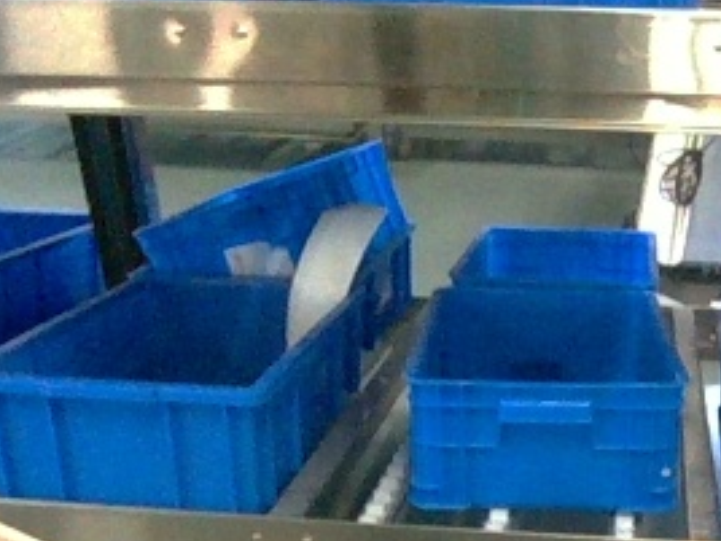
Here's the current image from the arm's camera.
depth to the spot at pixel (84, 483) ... 1.25 m
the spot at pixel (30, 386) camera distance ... 1.20 m
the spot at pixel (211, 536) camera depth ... 1.20 m
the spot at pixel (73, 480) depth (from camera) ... 1.25 m
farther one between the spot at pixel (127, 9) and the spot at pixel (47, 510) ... The spot at pixel (47, 510)
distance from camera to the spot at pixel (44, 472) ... 1.25 m
